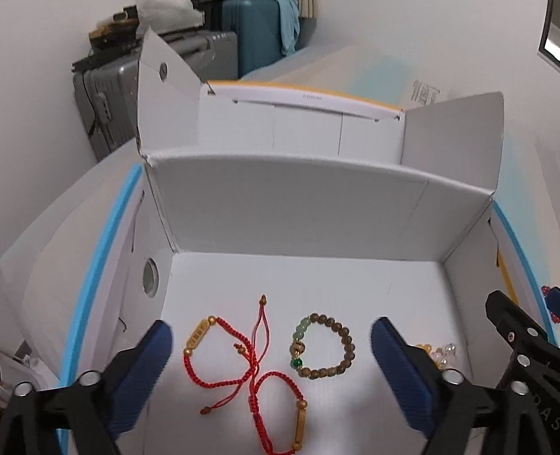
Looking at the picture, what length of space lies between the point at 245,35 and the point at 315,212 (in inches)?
30.21

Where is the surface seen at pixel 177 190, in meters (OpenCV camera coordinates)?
(-0.084, -0.032, 0.210)

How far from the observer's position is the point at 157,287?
22.0 centimetres

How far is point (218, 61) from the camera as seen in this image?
0.657 metres

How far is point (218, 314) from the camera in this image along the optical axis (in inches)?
9.12

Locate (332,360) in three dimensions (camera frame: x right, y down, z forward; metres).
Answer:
(0.047, 0.116, 0.212)

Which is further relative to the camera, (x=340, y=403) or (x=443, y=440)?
(x=340, y=403)

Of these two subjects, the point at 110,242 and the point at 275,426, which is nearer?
the point at 110,242

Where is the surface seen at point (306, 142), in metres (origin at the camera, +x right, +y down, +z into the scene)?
(0.042, -0.135, 0.412)

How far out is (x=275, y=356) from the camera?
211 mm

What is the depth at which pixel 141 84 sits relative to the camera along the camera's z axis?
0.173 m

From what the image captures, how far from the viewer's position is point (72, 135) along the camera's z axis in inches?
22.76

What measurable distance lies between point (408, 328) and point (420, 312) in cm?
2.8

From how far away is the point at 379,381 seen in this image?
0.201 metres

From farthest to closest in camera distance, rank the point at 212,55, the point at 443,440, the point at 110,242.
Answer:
the point at 212,55 → the point at 110,242 → the point at 443,440

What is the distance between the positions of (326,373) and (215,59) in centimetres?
77.9

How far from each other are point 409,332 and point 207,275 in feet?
0.697

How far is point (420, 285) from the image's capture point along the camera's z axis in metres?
0.273

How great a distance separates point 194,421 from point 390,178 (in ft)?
0.837

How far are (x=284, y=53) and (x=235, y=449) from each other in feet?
3.711

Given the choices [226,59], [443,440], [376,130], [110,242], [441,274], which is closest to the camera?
[443,440]

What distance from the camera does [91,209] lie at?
29.6cm
